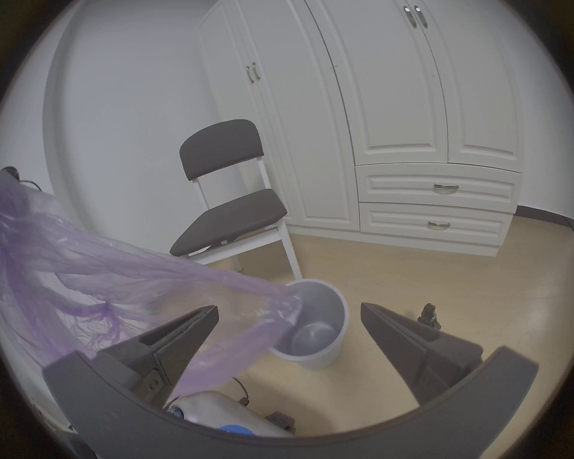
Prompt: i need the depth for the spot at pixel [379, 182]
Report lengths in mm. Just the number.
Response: 616

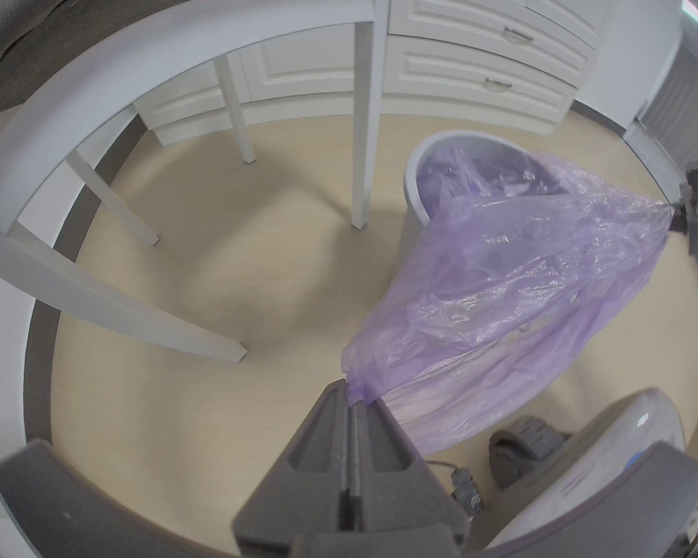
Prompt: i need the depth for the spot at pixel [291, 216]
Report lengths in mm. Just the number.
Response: 464

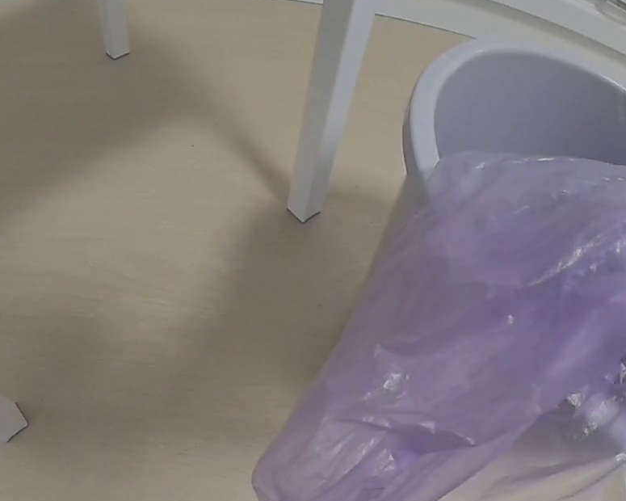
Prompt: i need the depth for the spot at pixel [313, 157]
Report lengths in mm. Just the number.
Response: 349

